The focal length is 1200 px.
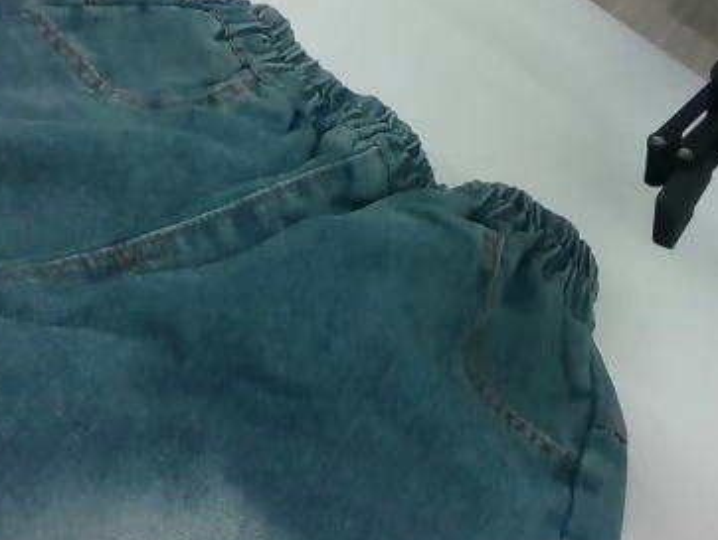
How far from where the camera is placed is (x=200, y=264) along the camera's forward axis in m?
0.436

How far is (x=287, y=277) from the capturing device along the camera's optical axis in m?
0.449

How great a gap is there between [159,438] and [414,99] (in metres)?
0.293

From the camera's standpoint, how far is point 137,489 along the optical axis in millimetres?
362

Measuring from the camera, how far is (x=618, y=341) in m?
0.545

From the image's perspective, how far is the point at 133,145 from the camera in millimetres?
462

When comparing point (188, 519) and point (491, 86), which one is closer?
point (188, 519)

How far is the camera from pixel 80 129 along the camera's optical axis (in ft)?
1.487

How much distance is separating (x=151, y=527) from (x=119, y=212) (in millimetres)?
130

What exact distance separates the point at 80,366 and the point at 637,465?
0.773ft

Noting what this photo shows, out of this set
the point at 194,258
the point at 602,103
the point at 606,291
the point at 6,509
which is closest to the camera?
the point at 6,509

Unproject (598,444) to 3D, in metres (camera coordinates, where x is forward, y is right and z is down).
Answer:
(0.471, 0.093, 0.067)

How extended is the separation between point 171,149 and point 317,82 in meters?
0.107

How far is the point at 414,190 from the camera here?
0.520 m

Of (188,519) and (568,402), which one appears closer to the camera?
(188,519)

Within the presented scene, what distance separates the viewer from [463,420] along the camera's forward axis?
1.463ft

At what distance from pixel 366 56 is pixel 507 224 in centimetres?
15.2

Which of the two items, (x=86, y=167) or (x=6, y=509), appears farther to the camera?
(x=86, y=167)

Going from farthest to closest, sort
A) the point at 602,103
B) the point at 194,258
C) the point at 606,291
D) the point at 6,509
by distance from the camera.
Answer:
1. the point at 602,103
2. the point at 606,291
3. the point at 194,258
4. the point at 6,509

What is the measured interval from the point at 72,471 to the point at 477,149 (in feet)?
1.045

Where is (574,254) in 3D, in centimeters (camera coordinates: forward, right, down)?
(53.7, 9.6, -0.7)

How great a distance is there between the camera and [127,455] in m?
0.366

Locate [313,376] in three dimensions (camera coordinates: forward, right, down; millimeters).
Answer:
(426, -16, 38)
